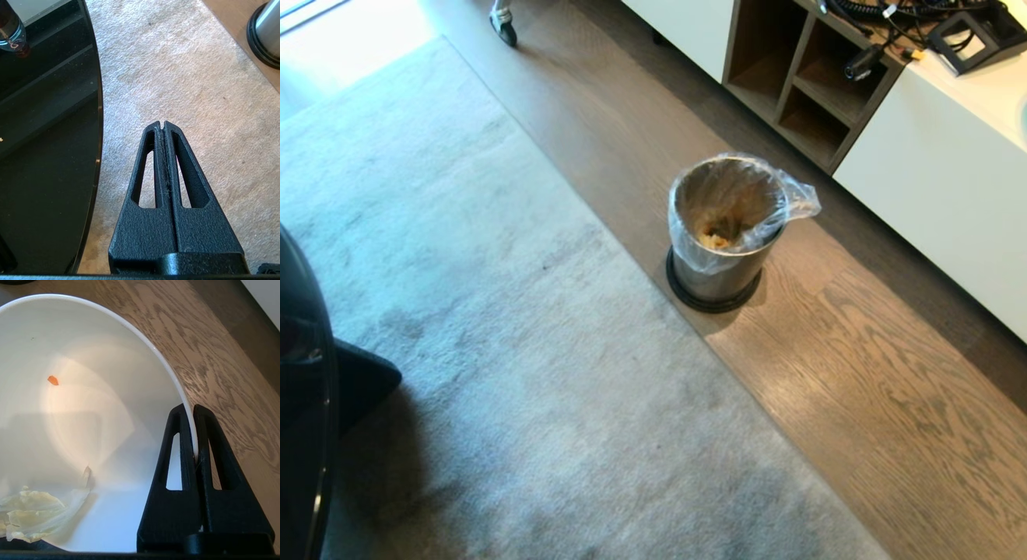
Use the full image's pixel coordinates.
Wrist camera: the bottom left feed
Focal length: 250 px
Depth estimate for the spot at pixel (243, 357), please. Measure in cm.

67.2 centimetres.

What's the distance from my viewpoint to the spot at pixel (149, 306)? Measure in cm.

66.0 centimetres.

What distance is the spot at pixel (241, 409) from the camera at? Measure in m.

0.671 metres.

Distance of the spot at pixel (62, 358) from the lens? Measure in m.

0.167 metres.

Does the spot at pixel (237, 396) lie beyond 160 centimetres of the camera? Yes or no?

No.

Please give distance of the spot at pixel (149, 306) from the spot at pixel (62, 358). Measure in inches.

22.2 inches.

